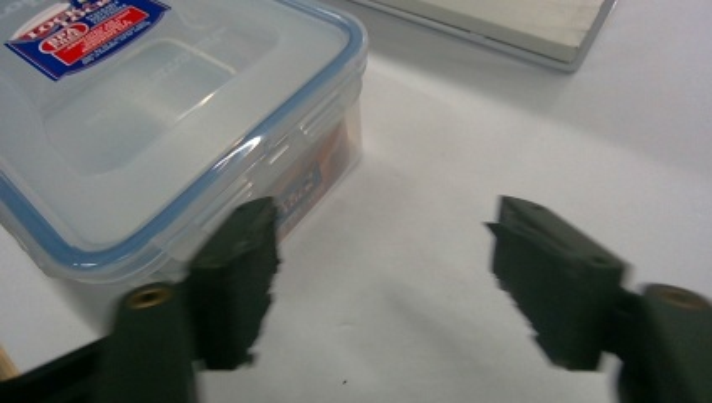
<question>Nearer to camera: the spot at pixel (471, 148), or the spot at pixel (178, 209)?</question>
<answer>the spot at pixel (178, 209)</answer>
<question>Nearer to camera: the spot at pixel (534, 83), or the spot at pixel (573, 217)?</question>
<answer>the spot at pixel (573, 217)</answer>
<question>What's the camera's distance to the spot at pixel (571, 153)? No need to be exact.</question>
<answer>approximately 7 inches</answer>
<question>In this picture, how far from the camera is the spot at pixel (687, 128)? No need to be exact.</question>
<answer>approximately 7 inches</answer>
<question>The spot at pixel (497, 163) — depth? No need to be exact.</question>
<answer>approximately 7 inches</answer>
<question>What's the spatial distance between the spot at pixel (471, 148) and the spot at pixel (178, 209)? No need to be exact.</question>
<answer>approximately 5 inches</answer>
